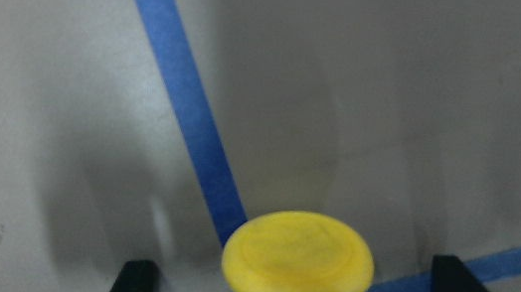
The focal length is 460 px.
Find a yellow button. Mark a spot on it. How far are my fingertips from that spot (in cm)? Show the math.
Where the fingertips would meet: pixel (286, 269), depth ≈ 16.0 cm
Yellow button: pixel (298, 265), depth ≈ 11.5 cm
Ahead = object depth - fingertip depth = 11.5 - 16.0 = -4.5 cm
Right of the fingertips ≈ -0.1 cm
Down from the fingertips ≈ -1.7 cm
Straight-line distance = √(ahead² + right² + down²) = √((-4.5)² + (-0.1)² + (-1.7)²) = 4.8 cm
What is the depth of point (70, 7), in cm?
12.4
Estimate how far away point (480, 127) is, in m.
0.135
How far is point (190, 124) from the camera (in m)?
0.133
